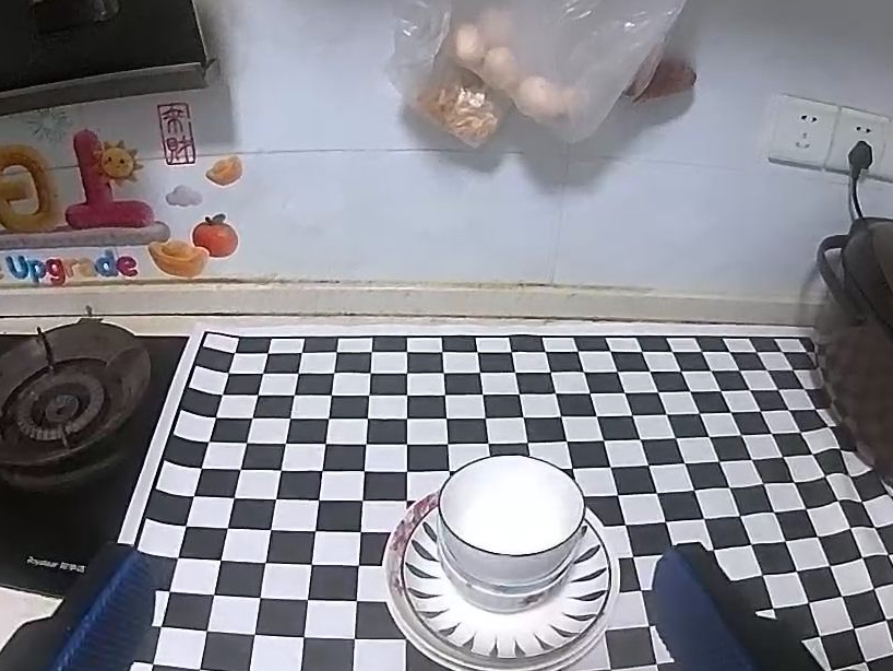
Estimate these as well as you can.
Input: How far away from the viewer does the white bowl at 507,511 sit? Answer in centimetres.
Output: About 50 centimetres
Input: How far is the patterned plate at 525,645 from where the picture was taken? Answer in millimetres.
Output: About 511 millimetres
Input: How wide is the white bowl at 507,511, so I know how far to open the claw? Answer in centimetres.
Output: About 11 centimetres
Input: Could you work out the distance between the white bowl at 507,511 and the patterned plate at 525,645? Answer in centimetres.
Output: About 12 centimetres
